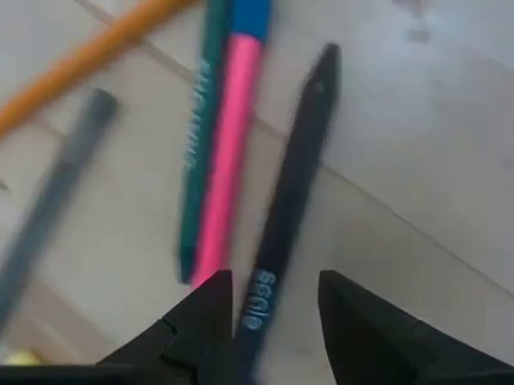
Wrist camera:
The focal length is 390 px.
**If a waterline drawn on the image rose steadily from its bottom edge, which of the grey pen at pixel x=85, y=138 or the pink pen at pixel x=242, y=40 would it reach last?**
The pink pen.

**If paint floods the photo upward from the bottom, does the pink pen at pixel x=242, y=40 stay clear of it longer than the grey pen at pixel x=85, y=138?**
Yes.

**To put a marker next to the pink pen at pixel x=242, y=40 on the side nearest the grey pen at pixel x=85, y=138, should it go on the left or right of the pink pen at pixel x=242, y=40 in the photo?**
Left.

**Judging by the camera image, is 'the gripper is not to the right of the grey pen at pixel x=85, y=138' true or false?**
False.

